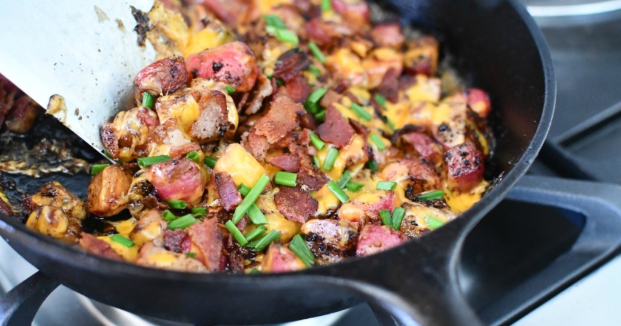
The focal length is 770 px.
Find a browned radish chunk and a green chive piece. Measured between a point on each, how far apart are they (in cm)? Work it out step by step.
Browned radish chunk: at (226, 65), depth ≈ 33.7 cm
Green chive piece: at (250, 198), depth ≈ 30.9 cm
Offset in the image plane ≈ 5.8 cm
Depth offset = 33.7 - 30.9 = 2.8 cm
Total distance = √(offset in the image plane² + depth offset²) = √(5.8² + 2.8²) = 6.4 cm
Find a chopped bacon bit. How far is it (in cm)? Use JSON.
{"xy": [335, 128], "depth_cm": 34.2}
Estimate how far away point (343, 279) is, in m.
0.250
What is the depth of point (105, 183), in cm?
31.3
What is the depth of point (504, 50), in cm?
37.5
